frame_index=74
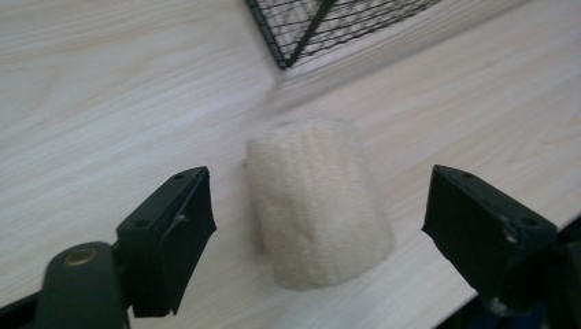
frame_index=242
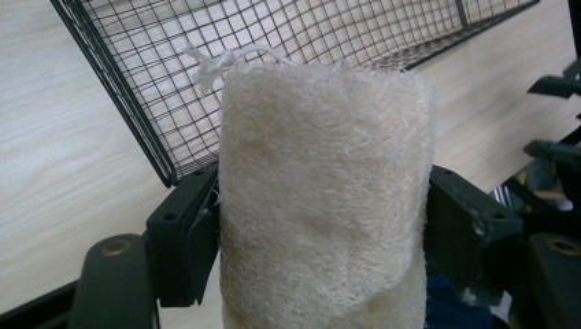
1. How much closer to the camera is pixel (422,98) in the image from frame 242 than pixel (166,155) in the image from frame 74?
104 mm
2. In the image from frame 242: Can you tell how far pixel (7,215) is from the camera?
202 mm
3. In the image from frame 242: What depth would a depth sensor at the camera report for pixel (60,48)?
204 mm
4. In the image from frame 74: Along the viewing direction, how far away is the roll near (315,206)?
134 mm
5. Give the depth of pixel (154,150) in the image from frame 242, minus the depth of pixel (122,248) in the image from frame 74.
166 mm
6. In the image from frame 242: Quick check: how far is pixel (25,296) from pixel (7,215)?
60 mm
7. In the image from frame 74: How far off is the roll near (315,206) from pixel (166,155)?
97 mm
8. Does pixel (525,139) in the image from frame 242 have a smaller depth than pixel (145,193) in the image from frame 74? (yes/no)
No
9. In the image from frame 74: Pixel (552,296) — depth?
63 mm
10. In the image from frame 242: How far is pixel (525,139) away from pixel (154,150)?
474 mm
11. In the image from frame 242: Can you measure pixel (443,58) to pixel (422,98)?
324 mm
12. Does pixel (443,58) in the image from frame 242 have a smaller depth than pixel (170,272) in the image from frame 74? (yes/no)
No
